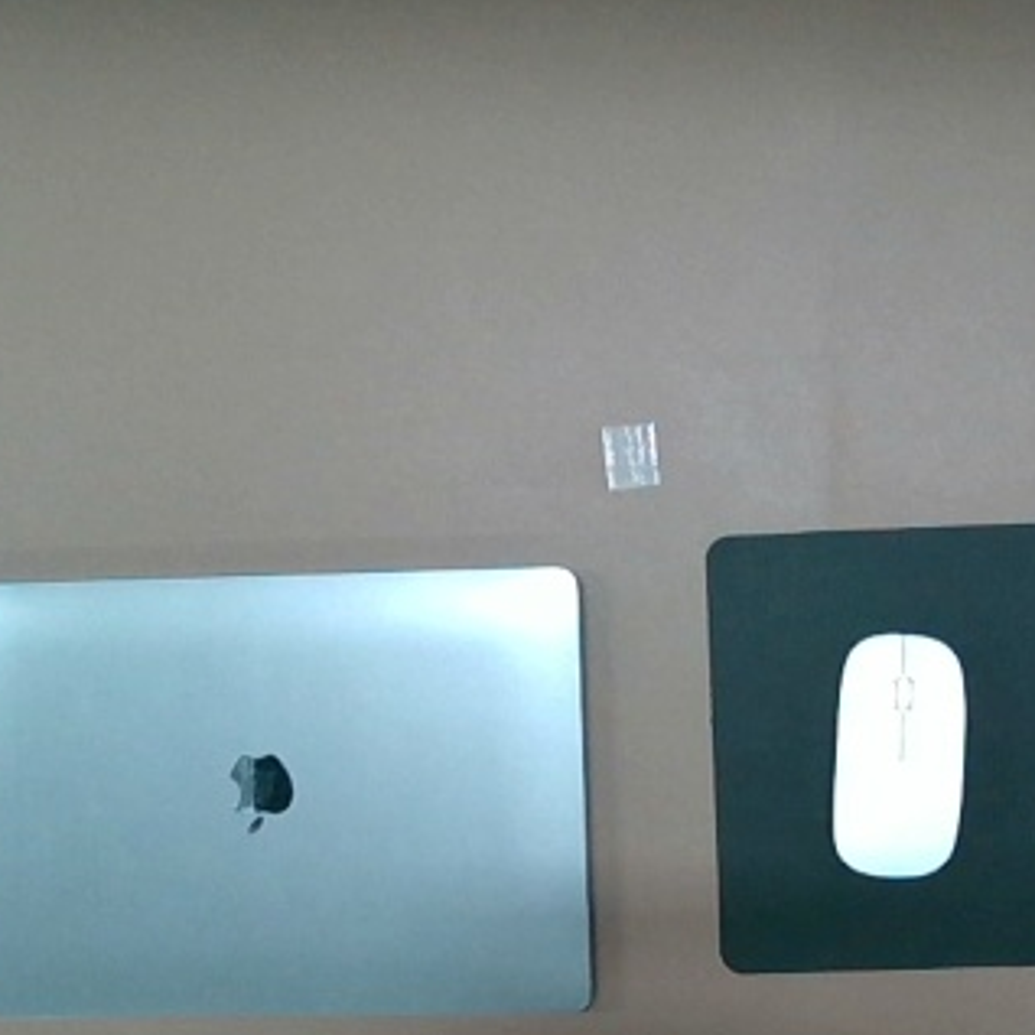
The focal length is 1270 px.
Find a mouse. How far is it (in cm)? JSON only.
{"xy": [899, 740], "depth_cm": 59.1}
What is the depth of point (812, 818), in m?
0.59
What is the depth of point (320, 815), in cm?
59.7
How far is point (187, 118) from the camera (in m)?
0.59
